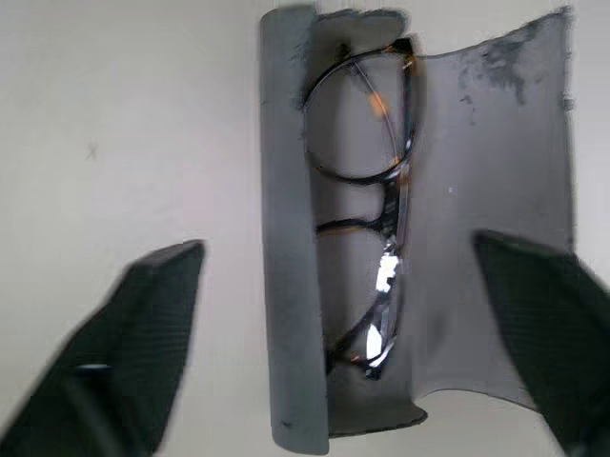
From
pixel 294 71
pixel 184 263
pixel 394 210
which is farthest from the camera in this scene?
pixel 394 210

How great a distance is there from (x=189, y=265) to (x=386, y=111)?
0.125 meters

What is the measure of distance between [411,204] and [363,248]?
3.1cm

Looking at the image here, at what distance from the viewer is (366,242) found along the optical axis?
17.3 centimetres

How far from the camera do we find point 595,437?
0.065 m

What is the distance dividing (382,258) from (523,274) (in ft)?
0.313

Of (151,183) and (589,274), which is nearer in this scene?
(589,274)

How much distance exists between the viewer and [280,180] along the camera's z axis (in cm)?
12.9

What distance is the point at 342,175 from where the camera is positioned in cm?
17.1

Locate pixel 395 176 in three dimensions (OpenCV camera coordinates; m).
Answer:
(0.044, -0.024, 0.175)

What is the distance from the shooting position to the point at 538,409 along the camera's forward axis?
0.242ft

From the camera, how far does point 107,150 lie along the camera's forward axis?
15.4 centimetres

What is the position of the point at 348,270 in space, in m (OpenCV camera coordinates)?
(0.022, 0.020, 0.172)

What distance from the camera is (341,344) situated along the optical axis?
168mm

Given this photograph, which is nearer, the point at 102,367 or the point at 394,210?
the point at 102,367

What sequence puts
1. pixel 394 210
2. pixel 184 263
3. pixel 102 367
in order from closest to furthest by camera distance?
pixel 102 367 → pixel 184 263 → pixel 394 210

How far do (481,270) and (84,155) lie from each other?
15.2cm

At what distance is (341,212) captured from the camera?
171 mm

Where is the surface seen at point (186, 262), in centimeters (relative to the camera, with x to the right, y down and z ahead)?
(-2.6, 0.8, 8.7)

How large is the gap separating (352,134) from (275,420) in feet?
0.399

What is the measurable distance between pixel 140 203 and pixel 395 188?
112 mm

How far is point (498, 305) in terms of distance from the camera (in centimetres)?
8.9

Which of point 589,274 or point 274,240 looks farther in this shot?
point 274,240
